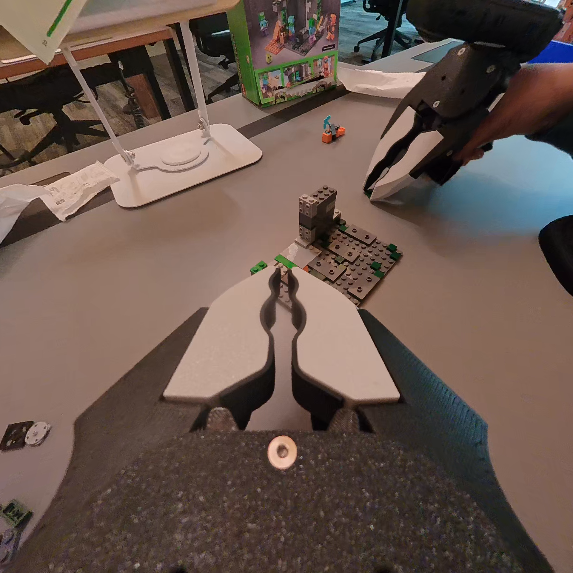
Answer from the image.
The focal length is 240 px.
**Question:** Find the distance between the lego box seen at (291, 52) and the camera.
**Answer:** 17.9 inches

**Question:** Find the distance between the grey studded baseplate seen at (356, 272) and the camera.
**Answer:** 9.5 inches

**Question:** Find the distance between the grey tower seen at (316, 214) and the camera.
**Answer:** 9.3 inches

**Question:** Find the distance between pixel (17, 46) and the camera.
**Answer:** 8.5 inches

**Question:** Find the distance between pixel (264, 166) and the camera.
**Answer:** 14.5 inches

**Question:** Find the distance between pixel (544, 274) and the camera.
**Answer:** 9.1 inches

